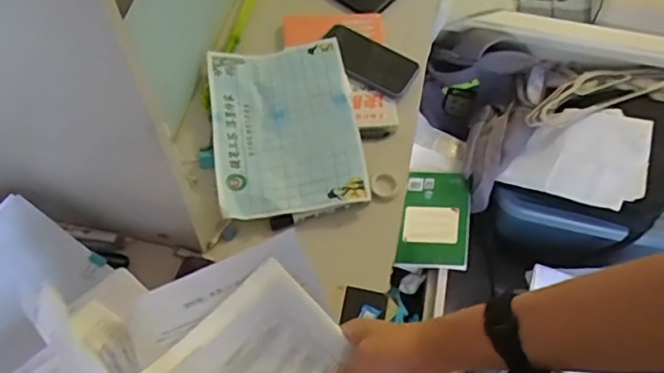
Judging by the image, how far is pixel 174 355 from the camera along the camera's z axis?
0.56 m

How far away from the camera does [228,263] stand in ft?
1.95

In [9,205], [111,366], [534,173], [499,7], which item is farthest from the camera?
[499,7]

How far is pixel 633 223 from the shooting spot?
118.2cm

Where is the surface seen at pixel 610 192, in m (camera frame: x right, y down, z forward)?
(0.570, 0.013, 1.160)

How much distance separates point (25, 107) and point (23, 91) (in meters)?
0.02

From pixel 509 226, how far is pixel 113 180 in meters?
1.02

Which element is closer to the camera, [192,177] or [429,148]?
[192,177]

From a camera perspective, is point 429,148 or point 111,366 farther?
point 429,148

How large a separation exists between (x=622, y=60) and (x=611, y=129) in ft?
0.71

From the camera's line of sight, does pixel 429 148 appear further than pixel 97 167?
Yes

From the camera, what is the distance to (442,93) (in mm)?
1410

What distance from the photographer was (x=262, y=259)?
59.2 cm

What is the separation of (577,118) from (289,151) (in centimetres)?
75.4

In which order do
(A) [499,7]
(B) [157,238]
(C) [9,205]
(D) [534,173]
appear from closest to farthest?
1. (C) [9,205]
2. (B) [157,238]
3. (D) [534,173]
4. (A) [499,7]

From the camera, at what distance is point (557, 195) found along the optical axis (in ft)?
3.96

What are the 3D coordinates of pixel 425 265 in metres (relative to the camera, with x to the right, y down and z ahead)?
(0.208, 0.175, 1.261)

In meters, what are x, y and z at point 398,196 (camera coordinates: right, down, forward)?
(0.095, 0.015, 0.811)

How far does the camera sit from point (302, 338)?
57.8 centimetres

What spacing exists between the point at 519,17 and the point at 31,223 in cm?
111.8

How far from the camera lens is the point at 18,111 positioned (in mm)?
612

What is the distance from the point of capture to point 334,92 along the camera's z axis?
84.4 centimetres

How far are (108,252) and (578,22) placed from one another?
1.13 m
